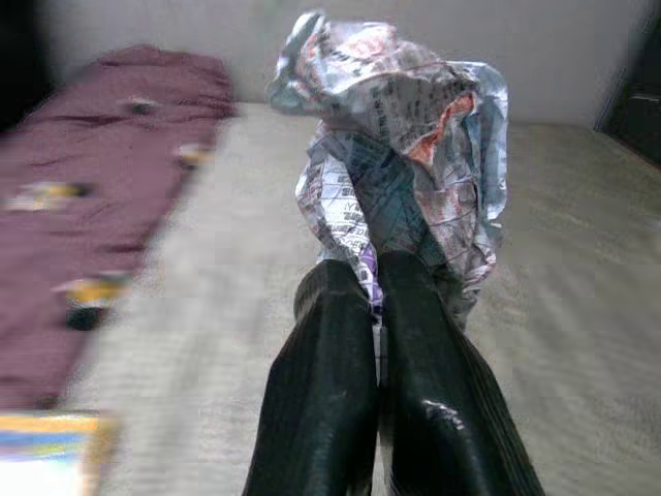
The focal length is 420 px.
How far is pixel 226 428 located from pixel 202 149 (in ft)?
2.372

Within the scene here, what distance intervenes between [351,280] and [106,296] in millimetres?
631

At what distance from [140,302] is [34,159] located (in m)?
0.520

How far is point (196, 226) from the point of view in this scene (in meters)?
0.791

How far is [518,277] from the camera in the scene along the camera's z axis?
2.436ft

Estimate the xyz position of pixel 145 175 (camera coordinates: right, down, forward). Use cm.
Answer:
(-39.1, -14.9, 88.4)

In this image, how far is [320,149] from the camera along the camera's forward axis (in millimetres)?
103

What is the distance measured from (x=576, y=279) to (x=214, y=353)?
633 millimetres

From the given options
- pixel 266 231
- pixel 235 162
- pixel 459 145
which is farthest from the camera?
pixel 235 162

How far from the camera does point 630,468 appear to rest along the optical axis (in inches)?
18.68

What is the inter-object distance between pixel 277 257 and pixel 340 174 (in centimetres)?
64.0

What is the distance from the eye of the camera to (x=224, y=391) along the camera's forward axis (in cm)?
51.9

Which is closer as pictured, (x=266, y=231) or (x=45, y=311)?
(x=45, y=311)

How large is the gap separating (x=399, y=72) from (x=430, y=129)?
1.6cm

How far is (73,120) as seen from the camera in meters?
1.019

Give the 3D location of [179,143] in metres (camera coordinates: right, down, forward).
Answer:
(-0.361, -0.245, 1.001)

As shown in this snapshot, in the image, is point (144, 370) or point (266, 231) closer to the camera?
point (144, 370)

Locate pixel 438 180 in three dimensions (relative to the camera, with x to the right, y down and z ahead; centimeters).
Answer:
(2.6, -1.6, 10.1)

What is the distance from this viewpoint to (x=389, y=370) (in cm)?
6.5

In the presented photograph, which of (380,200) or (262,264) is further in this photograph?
(262,264)

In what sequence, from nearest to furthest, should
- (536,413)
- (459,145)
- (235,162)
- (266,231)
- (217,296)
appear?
1. (459,145)
2. (536,413)
3. (217,296)
4. (266,231)
5. (235,162)

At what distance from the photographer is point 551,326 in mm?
651

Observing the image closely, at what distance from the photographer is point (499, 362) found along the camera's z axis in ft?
1.915
